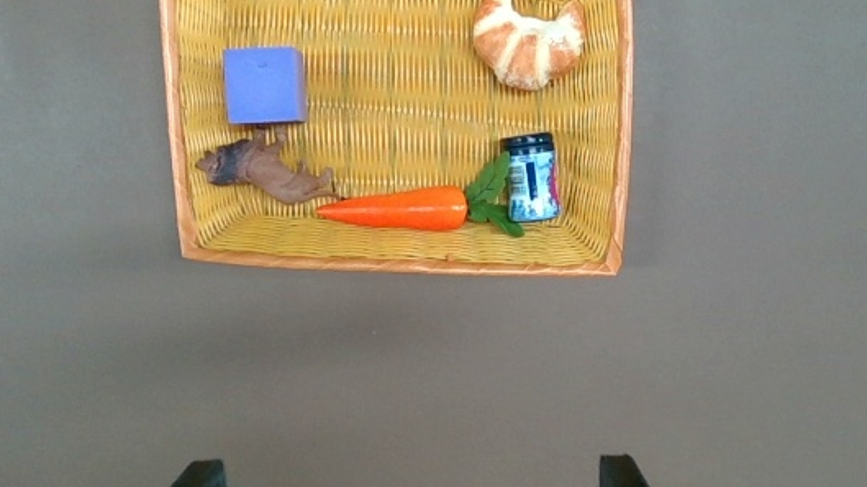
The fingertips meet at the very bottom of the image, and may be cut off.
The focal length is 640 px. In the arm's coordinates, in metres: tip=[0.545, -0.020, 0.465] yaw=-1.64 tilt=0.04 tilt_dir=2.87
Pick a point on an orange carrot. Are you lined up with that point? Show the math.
Orange carrot: pixel (438, 207)
Spot straight below the gripper: (444, 229)
Gap right in the image ~ -0.005 m
Gap up in the image ~ 0.020 m
Image right, in the arm's axes = (cos(yaw), sin(yaw)) = (cos(-1.64), sin(-1.64)) = (-0.069, -0.998)
Image up, in the arm's axes = (-sin(yaw), cos(yaw)) = (0.998, -0.069)
Move = gap right * image right + gap up * image up = -0.005 * (-0.069, -0.998) + 0.020 * (0.998, -0.069) = (0.020, 0.004) m
Goal = tip + move = (0.545, -0.020) + (0.020, 0.004) = (0.565, -0.016) m
Distance to move = sqrt(0.020**2 + 0.004**2) = 0.02040 m
Lined up (within 0.02 m)? 0.02040 >= 0.02, so no
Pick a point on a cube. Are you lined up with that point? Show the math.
Cube: pixel (263, 76)
Spot straight below the gripper: (444, 229)
Gap right in the image ~ -0.150 m
Gap up in the image ~ 0.138 m
Image right, in the arm's axes = (cos(yaw), sin(yaw)) = (cos(-1.64), sin(-1.64)) = (-0.069, -0.998)
Image up, in the arm's axes = (-sin(yaw), cos(yaw)) = (0.998, -0.069)
Move = gap right * image right + gap up * image up = -0.150 * (-0.069, -0.998) + 0.138 * (0.998, -0.069) = (0.148, 0.140) m
Goal = tip + move = (0.545, -0.020) + (0.148, 0.140) = (0.693, 0.120) m
Distance to move = sqrt(0.148**2 + 0.140**2) = 0.204 m
Lined up (within 0.02 m)? 0.204 >= 0.02, so no
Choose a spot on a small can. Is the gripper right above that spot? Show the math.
Small can: pixel (531, 151)
Spot straight below the gripper: (444, 229)
Gap right in the image ~ 0.079 m
Gap up in the image ~ 0.070 m
Image right, in the arm's axes = (cos(yaw), sin(yaw)) = (cos(-1.64), sin(-1.64)) = (-0.069, -0.998)
Image up, in the arm's axes = (-sin(yaw), cos(yaw)) = (0.998, -0.069)
Move = gap right * image right + gap up * image up = 0.079 * (-0.069, -0.998) + 0.070 * (0.998, -0.069) = (0.064, -0.084) m
Goal = tip + move = (0.545, -0.020) + (0.064, -0.084) = (0.609, -0.104) m
Distance to move = sqrt(0.064**2 + (-0.084)**2) = 0.106 m
Lined up (within 0.02 m)? 0.106 >= 0.02, so no
